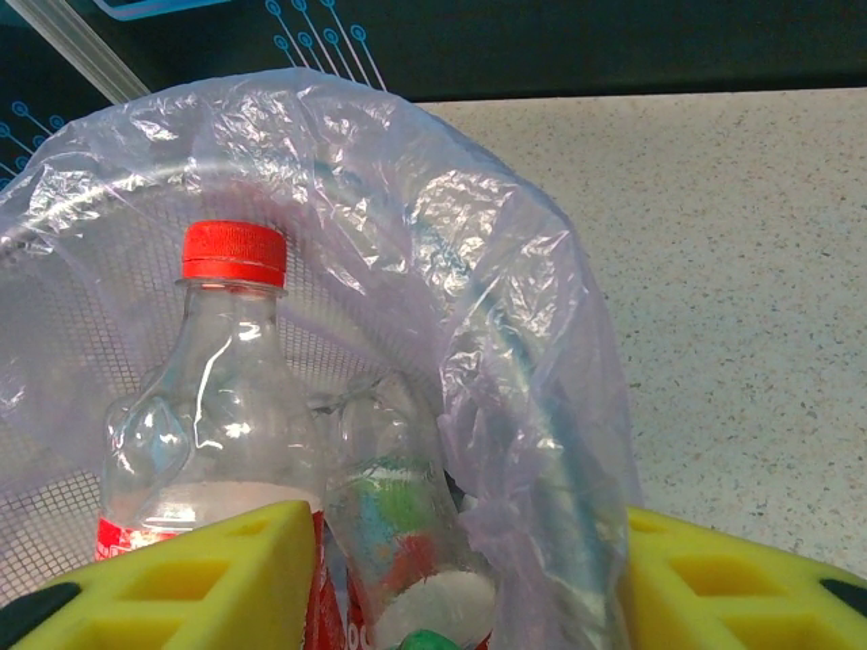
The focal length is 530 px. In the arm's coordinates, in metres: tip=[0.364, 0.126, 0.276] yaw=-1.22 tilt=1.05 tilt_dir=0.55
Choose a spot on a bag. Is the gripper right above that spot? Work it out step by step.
Bag: pixel (529, 325)
Going straight down, the gripper lands at: (593, 618)
Offset right in the image ≈ 0.021 m (measured parallel to the ground, though from here the point appears left of the landing spot)
Offset up in the image ≈ 0.026 m
Image right, in the arm's axes = (cos(yaw), sin(yaw)) = (cos(-1.22), sin(-1.22)) = (0.344, -0.939)
Image up, in the arm's axes = (-sin(yaw), cos(yaw)) = (0.939, 0.344)
Move = offset right * image right + offset up * image up = 0.021 * (0.344, -0.939) + 0.026 * (0.939, 0.344) = (0.032, -0.011) m
Target = tip + move = (0.364, 0.126) + (0.032, -0.011) = (0.396, 0.115) m
Length of the move = sqrt(0.032^2 + (-0.011)^2) = 0.034 m
Lined up (within 0.02 m)? 0.034 >= 0.02, so no
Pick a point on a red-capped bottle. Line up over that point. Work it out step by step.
Red-capped bottle: pixel (217, 393)
Going straight down, the gripper lands at: (593, 618)
Offset right in the image ≈ -0.079 m
Offset up in the image ≈ 0.048 m
Image right, in the arm's axes = (cos(yaw), sin(yaw)) = (cos(-1.22), sin(-1.22)) = (0.344, -0.939)
Image up, in the arm's axes = (-sin(yaw), cos(yaw)) = (0.939, 0.344)
Move = offset right * image right + offset up * image up = -0.079 * (0.344, -0.939) + 0.048 * (0.939, 0.344) = (0.018, 0.091) m
Target = tip + move = (0.364, 0.126) + (0.018, 0.091) = (0.382, 0.217) m
Length of the move = sqrt(0.018^2 + 0.091^2) = 0.093 m
Lined up to begin with (within 0.02 m)? 0.093 >= 0.02, so no
